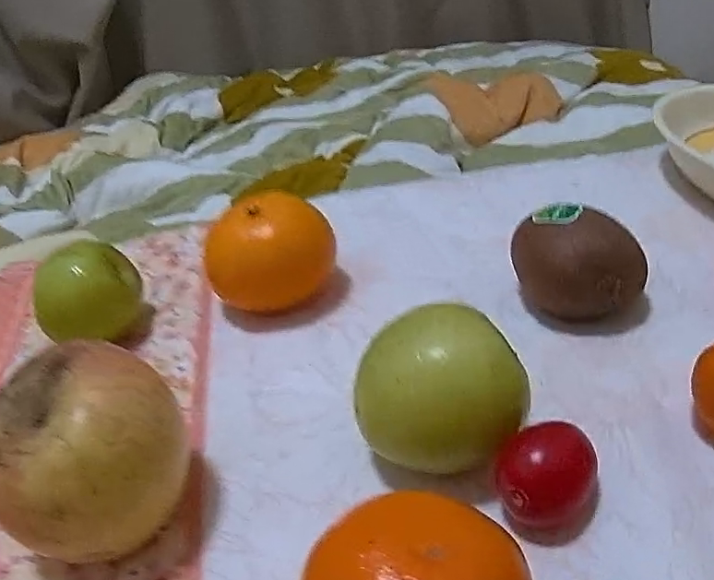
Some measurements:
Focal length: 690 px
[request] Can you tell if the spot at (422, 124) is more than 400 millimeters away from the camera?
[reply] Yes
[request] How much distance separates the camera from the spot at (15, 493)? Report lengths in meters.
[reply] Around 0.176 meters.
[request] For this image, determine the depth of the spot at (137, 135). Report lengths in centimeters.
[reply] Approximately 110.9 centimeters.
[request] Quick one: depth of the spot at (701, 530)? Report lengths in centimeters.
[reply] Maybe 18.4 centimeters.
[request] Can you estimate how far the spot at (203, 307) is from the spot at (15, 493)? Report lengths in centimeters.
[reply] Estimated: 16.2 centimeters.
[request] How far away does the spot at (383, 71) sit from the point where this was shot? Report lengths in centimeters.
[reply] 118.1 centimeters, roughly.
